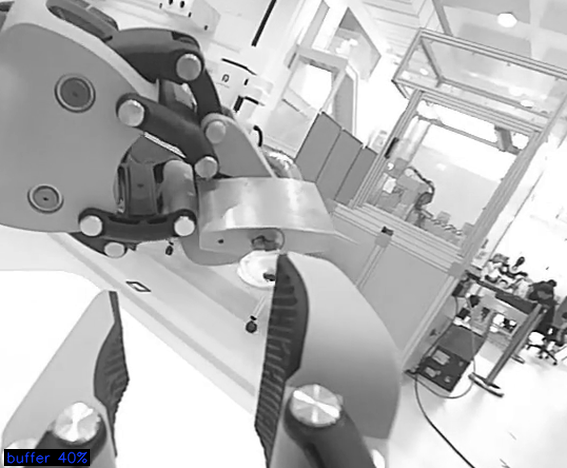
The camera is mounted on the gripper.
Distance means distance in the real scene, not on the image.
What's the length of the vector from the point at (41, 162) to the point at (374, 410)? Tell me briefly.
About 133 millimeters.
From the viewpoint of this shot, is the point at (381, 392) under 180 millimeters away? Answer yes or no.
yes
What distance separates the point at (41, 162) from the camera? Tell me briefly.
Roughly 166 millimeters from the viewpoint.
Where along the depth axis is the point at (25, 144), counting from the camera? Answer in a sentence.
I'd estimate 161 millimeters.
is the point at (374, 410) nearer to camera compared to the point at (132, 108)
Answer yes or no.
yes
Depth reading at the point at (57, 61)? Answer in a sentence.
It's about 157 millimeters away.
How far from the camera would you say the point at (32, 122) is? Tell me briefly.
Close to 160 millimeters.
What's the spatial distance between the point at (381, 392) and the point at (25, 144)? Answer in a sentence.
They're about 136 millimeters apart.
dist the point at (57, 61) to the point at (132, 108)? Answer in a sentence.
It's about 29 millimeters.
